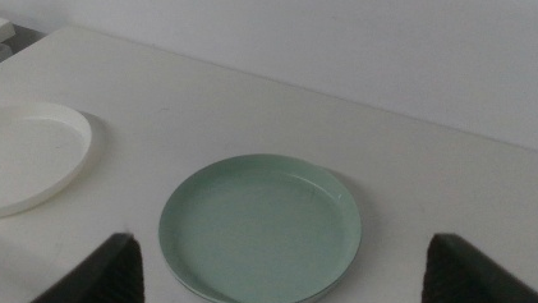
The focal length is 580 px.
What's the remaining forward stroke to the green bowl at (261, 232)?
1) 14.3 in 2) 7.6 in 3) 26.9 in 4) 50.4 in
1) 14.3 in
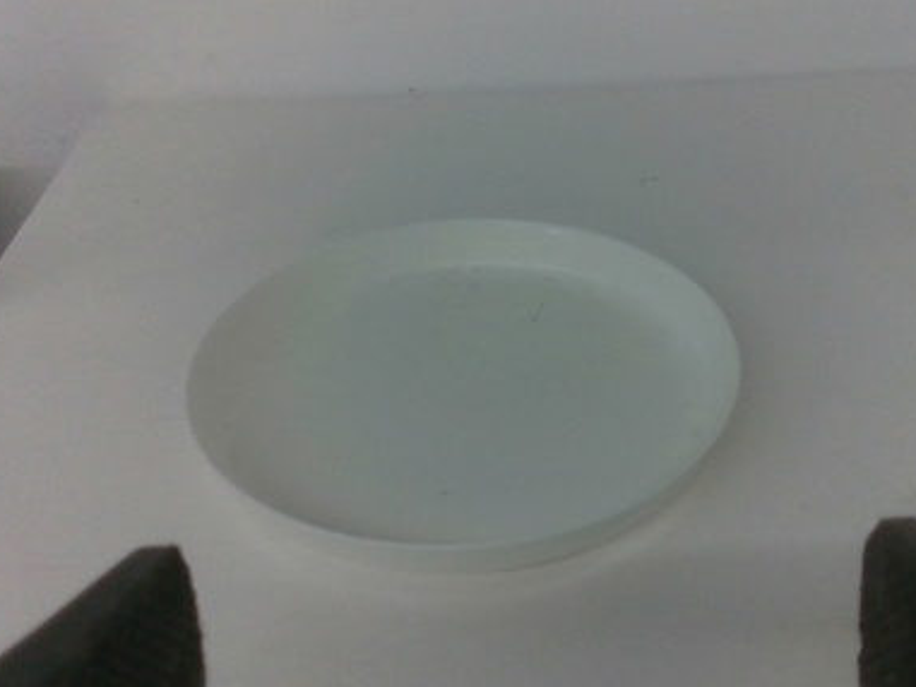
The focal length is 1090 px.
What's the remaining forward stroke to the white bowl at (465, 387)?
1) 10.1 in 2) 5.0 in
1) 10.1 in
